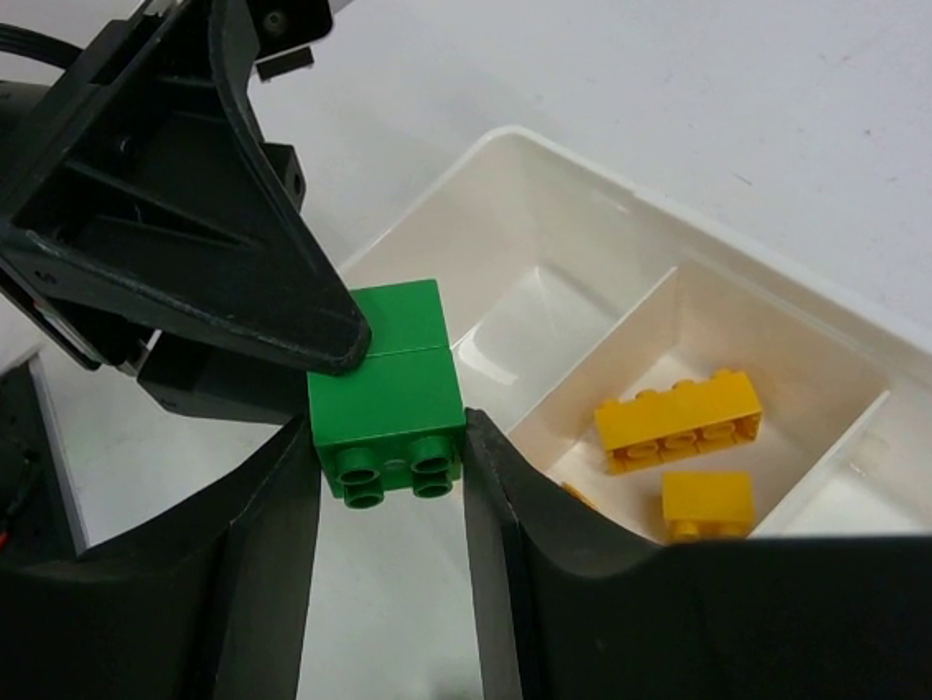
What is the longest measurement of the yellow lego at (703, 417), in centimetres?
Looks like 6.3 centimetres.

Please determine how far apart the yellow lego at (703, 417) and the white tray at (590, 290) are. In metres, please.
About 0.105 metres, straight-line.

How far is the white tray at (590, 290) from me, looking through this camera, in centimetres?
Roughly 34.5 centimetres.

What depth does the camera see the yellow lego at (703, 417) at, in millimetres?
It's 259 millimetres away.

